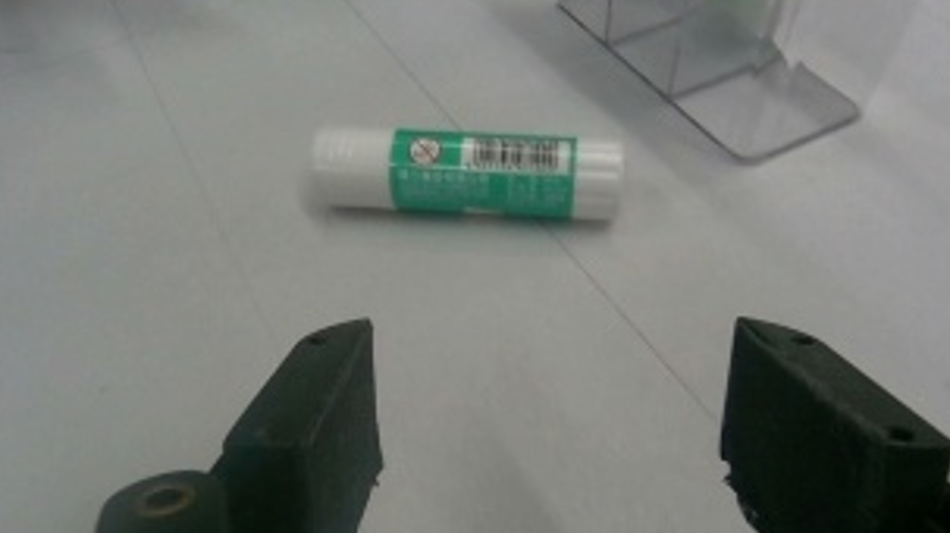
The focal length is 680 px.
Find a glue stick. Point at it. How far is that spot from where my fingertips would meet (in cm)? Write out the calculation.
Where the fingertips would meet: at (545, 371), depth ≈ 11.2 cm
Glue stick: at (406, 167), depth ≈ 20.8 cm
Ahead = object depth − fingertip depth = 20.8 − 11.2 = 9.6 cm
Right of the fingertips ≈ -3.5 cm
Down from the fingertips ≈ -5.7 cm
Straight-line distance = √(ahead² + right² + down²) = √(9.6² + (-3.5)² + (-5.7)²) = 11.7 cm
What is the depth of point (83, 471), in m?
0.18
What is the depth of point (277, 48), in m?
0.29
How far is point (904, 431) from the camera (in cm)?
7.0
